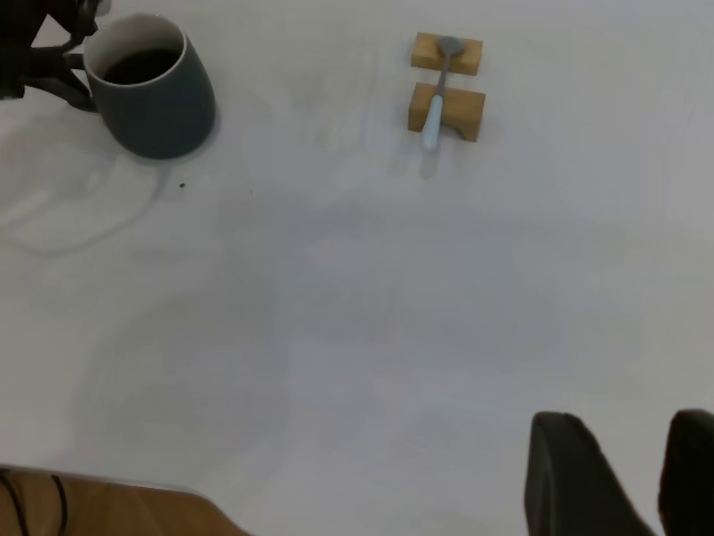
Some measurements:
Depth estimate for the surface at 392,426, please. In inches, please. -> 18.2
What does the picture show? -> A pale tabletop with a dark grey cup of dark contents held at the left, a small spoon resting on wooden blocks, and black gripper fingers at the lower right.
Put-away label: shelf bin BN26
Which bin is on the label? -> BN26
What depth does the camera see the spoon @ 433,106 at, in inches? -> 21.5
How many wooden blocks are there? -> Two wooden blocks
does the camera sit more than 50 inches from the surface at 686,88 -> no
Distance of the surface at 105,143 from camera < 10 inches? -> no
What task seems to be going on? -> A gripper at the upper left seems to be grasping or placing an item by its handle.
